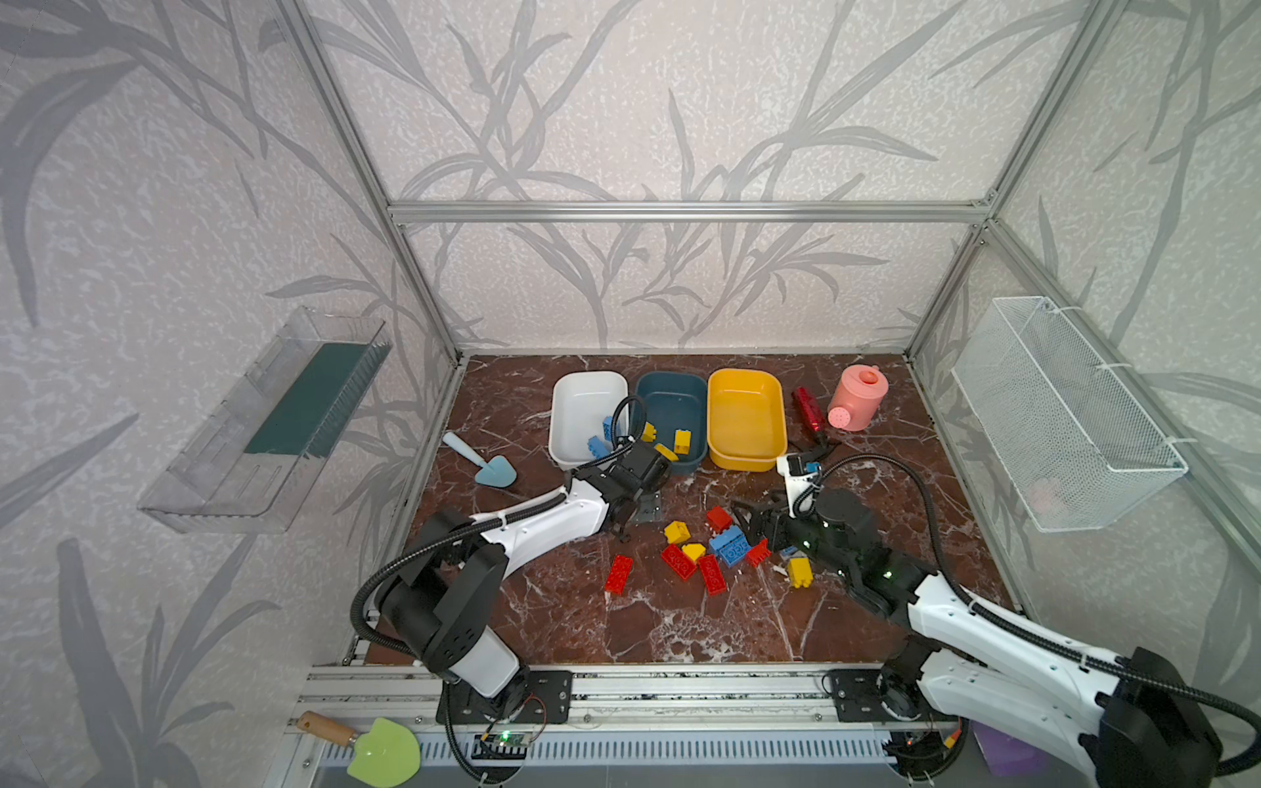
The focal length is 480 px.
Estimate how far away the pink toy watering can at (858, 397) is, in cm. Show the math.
Physical span ≈ 9.9 cm
Edges: (835, 390), (880, 404)
Span in pixels = √((880 − 835)² + (404 − 390)²) = 47 px
Distance from the camera = focal length × physical span ÷ span in pixels = 480 × 9.9 ÷ 47 = 101.1 cm
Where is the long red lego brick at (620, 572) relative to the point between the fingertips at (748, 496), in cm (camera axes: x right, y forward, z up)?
-21.7, 5.9, -14.8
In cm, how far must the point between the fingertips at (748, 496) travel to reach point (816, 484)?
14.3
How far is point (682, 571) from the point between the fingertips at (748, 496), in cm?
18.8
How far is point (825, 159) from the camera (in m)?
0.907
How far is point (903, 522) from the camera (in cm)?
94.1
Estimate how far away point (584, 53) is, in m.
0.777
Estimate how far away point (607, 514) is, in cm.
62.6
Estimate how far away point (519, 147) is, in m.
0.888
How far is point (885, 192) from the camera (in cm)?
95.7
